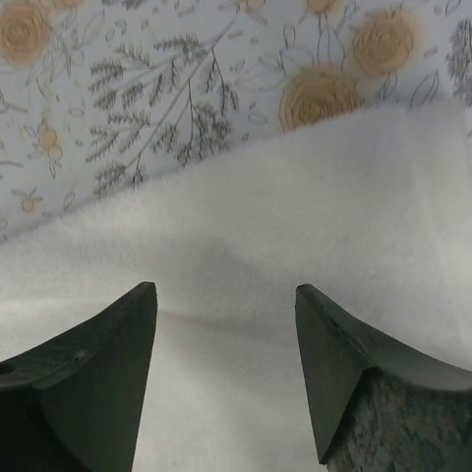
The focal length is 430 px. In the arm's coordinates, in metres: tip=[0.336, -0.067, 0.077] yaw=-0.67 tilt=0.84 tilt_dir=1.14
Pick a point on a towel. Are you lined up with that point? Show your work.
Towel: at (346, 206)
Where the gripper would land, going straight down: (261, 265)
Gap right in the picture: about 0.040 m
Gap up in the picture: about 0.029 m
Picture right, in the arm's axes = (cos(yaw), sin(yaw)) = (cos(-0.67), sin(-0.67)) = (0.784, -0.621)
Picture up, in the arm's axes = (-sin(yaw), cos(yaw)) = (0.621, 0.784)
Move = gap right * picture right + gap up * picture up = 0.040 * (0.784, -0.621) + 0.029 * (0.621, 0.784) = (0.049, -0.002) m
Target = tip + move = (0.336, -0.067) + (0.049, -0.002) = (0.385, -0.069) m
Length of the move = sqrt(0.049^2 + (-0.002)^2) = 0.049 m
Lined up (within 0.02 m)? 0.049 >= 0.02, so no
